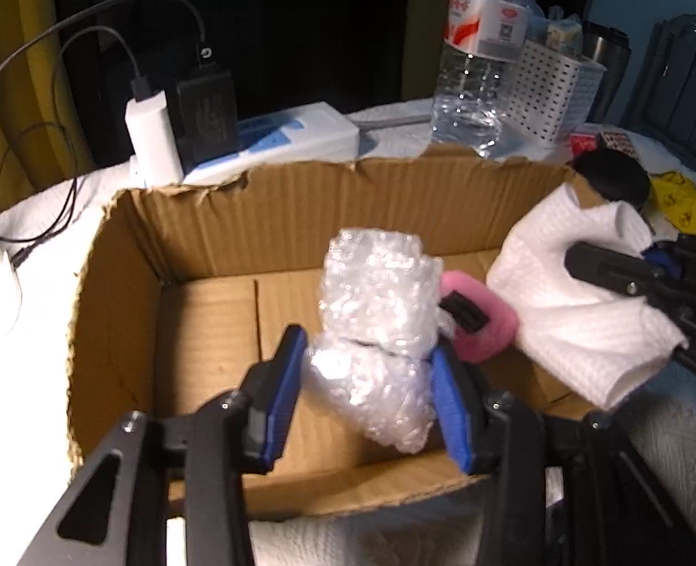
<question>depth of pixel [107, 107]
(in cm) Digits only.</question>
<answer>42.9</answer>
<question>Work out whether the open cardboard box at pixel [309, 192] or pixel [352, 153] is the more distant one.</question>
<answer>pixel [352, 153]</answer>
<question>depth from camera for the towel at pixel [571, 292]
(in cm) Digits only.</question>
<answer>13.6</answer>
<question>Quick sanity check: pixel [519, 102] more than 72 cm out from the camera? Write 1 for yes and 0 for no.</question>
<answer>0</answer>
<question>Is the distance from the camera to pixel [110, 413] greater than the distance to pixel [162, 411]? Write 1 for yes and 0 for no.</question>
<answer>0</answer>
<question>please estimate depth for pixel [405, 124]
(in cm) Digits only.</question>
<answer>32.2</answer>
